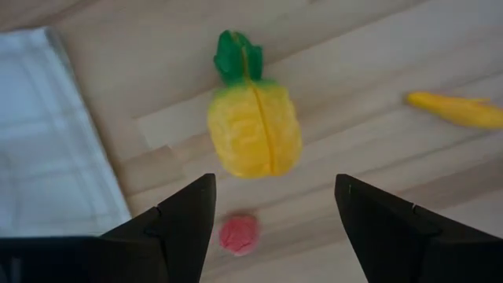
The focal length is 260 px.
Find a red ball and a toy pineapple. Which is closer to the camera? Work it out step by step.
Red ball: pixel (240, 228), depth: about 17.8 cm
Toy pineapple: pixel (252, 121), depth: about 12.3 cm
Depths: 12.3 < 17.8
Closer: toy pineapple
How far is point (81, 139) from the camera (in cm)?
16.1
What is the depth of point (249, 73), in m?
0.130
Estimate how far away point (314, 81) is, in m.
0.159
